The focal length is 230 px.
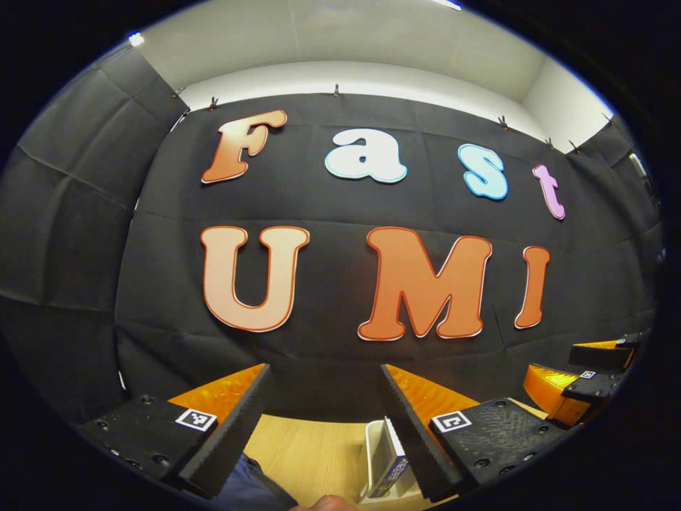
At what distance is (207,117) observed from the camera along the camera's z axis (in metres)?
0.64

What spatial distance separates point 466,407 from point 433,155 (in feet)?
2.46

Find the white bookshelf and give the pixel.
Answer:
[373,454]

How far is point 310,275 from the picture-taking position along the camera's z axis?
1.866ft

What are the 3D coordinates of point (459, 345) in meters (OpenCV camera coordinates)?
(0.369, 0.304, 0.575)

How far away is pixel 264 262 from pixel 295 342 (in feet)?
0.85

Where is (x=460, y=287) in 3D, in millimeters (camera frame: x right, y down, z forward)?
(343, 100, 576)

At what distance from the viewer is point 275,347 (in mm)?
566

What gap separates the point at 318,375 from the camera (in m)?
0.57

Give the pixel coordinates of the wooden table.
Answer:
[311,454]

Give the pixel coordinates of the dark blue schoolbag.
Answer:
[247,488]

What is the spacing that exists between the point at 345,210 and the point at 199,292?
498 mm

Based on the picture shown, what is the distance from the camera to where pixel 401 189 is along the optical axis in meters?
0.61

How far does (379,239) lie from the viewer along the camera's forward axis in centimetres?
57.5

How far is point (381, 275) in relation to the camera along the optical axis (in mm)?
567

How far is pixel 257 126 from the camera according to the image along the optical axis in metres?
0.65

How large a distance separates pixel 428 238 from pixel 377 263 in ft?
0.54
